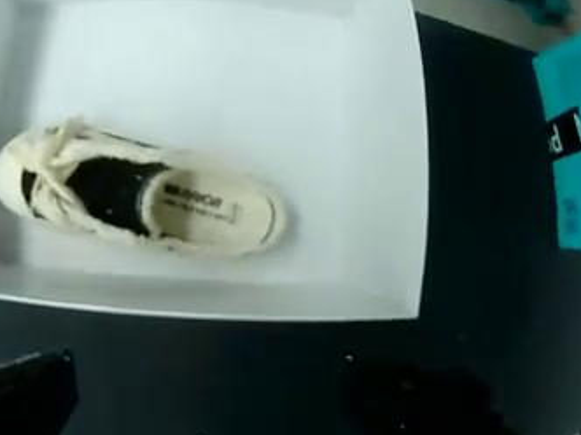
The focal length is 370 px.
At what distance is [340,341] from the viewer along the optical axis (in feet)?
1.200

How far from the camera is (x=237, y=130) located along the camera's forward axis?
13.47 inches

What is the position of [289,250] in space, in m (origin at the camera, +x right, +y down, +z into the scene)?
(-0.001, 0.031, 0.352)

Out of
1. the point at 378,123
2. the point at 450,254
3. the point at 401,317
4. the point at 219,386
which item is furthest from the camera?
the point at 450,254

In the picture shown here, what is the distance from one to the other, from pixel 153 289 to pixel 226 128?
0.165m

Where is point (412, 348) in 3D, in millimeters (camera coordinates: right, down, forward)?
(144, 144, 387)

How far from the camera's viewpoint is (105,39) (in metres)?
0.312

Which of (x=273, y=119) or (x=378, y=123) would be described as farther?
(x=273, y=119)

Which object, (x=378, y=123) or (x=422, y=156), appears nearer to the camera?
(x=422, y=156)

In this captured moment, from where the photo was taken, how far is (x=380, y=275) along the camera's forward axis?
0.283m

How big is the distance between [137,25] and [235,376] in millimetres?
372

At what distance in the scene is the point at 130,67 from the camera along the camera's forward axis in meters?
0.319

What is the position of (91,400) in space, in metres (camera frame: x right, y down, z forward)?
(-0.194, 0.191, 0.304)

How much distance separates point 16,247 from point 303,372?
319 millimetres

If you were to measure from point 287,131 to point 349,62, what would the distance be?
0.338 feet

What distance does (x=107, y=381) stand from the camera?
30.9 cm

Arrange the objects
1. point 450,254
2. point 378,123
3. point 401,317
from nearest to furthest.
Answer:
point 401,317
point 378,123
point 450,254

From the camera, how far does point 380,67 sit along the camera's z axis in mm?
292

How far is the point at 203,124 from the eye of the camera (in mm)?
335

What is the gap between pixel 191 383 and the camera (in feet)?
1.080

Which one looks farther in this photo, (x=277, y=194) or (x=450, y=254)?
(x=450, y=254)

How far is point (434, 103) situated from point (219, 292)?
320 mm

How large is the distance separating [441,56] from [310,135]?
0.217 m
